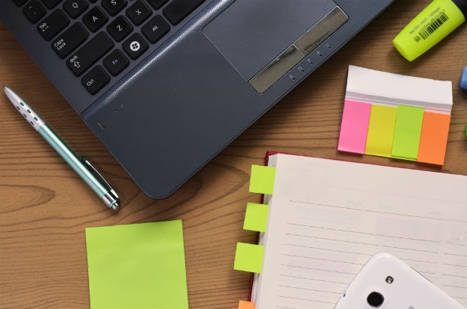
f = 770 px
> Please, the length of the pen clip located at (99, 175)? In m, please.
about 0.044 metres
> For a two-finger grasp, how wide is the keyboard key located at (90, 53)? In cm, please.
about 1.5 centimetres
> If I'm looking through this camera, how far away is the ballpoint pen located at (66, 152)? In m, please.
about 0.619 metres
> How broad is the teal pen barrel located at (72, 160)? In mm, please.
about 9 millimetres
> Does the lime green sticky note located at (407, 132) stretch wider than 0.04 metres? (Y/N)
N
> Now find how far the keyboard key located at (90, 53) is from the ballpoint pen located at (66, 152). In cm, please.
about 8.6 centimetres
